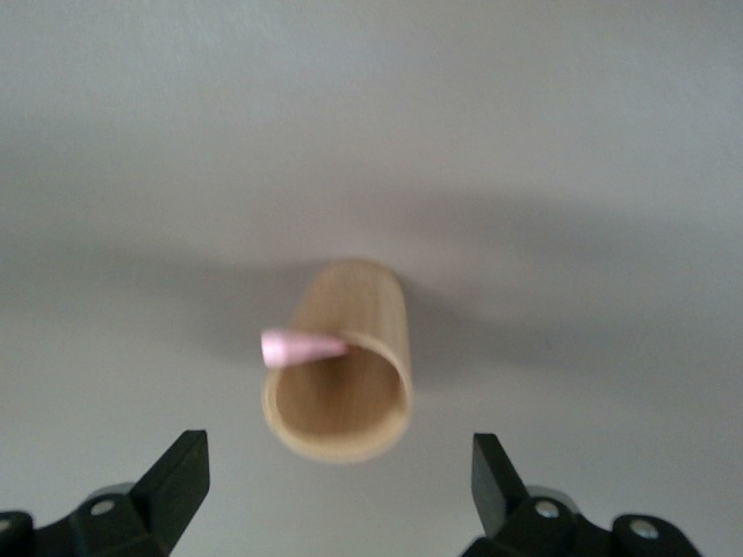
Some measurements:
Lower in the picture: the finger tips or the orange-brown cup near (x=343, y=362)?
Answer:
the finger tips
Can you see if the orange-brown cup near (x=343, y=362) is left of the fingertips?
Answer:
yep
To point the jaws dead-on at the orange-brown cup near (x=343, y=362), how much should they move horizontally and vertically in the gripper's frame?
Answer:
1.1 cm to the left and 2.3 cm down
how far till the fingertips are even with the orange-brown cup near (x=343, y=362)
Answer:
17.6 cm
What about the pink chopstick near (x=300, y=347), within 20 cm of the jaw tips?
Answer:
yep
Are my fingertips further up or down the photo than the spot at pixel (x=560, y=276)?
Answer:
down
